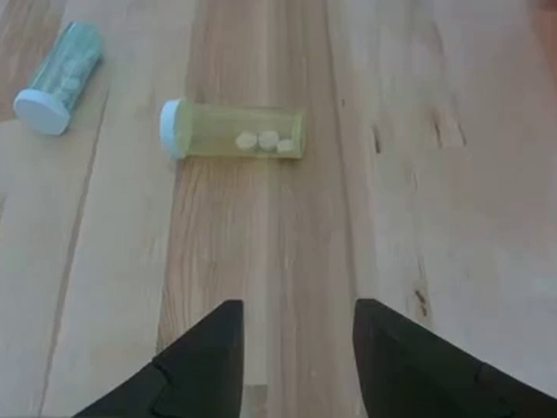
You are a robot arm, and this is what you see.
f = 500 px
(1) What would the yellowish bottle at (231, 127) measure tip to tip?
Solution: 64 mm.
(2) Let's figure out how wide the pale teal bottle at (58, 78) is.
Solution: 27 mm.
(3) Between the pale teal bottle at (58, 78) and the yellowish bottle at (231, 127), how far is it?
Solution: 101 mm.
